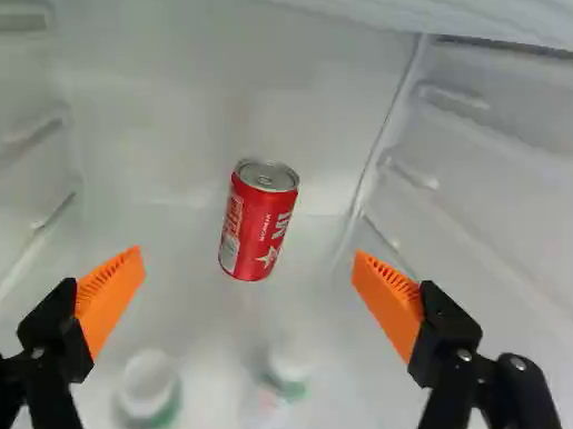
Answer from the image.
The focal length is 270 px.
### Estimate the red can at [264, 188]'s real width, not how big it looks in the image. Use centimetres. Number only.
5

